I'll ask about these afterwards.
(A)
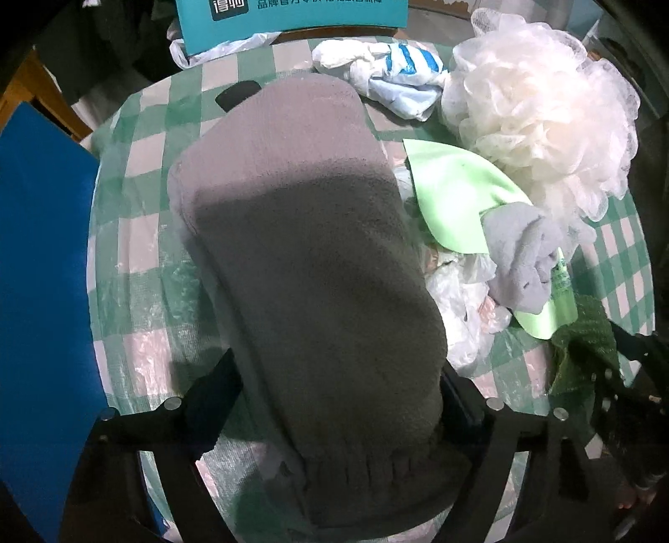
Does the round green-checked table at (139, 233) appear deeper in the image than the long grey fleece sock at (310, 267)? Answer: Yes
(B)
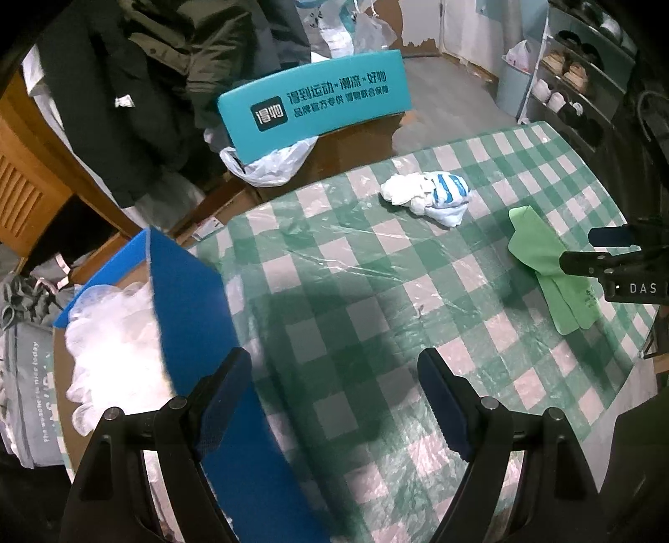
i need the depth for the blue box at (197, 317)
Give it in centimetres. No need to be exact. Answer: Approximately 17cm
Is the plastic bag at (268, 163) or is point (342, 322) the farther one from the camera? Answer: The plastic bag at (268, 163)
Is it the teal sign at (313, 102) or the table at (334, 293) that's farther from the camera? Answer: The teal sign
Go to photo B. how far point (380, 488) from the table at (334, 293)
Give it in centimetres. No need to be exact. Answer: Approximately 18cm
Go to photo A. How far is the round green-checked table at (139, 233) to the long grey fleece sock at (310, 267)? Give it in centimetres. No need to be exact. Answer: Approximately 12cm
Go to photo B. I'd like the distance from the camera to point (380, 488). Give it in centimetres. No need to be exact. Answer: Approximately 16cm
